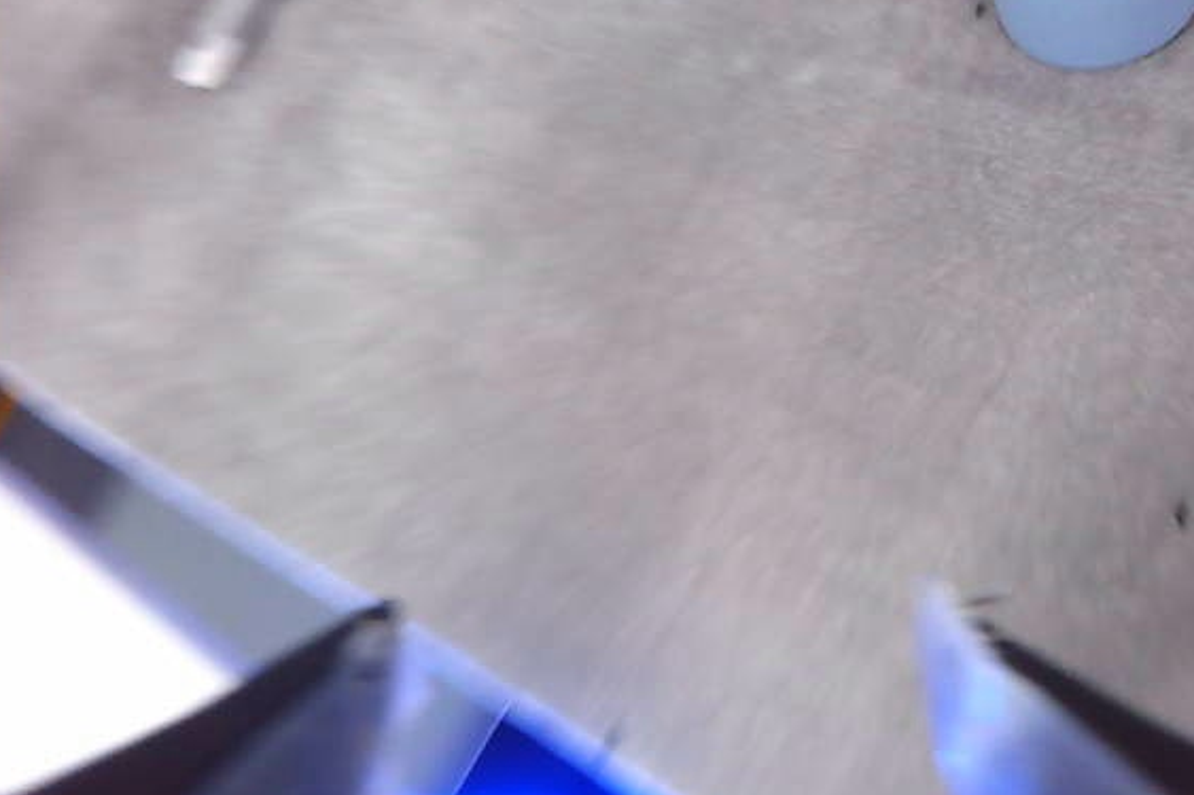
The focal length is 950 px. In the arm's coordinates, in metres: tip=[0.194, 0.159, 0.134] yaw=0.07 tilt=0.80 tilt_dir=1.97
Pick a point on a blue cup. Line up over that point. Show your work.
Blue cup: at (1082, 1)
Where the gripper would land: (830, 719)
Error right in the image ≈ 0.082 m
Error up in the image ≈ 0.173 m
Image right, in the arm's axes = (cos(yaw), sin(yaw)) = (cos(0.07), sin(0.07)) = (0.998, 0.070)
Image up, in the arm's axes = (-sin(yaw), cos(yaw)) = (-0.070, 0.998)
Move = error right × image right + error up × image up = 0.082 × (0.998, 0.070) + 0.173 × (-0.070, 0.998) = (0.070, 0.178) m
Target = tip + move = (0.194, 0.159) + (0.070, 0.178) = (0.264, 0.337) m
Length of the move = √(0.070² + 0.178²) = 0.191 m
Lined up already (within 0.02 m)? 0.191 ≥ 0.02, so no
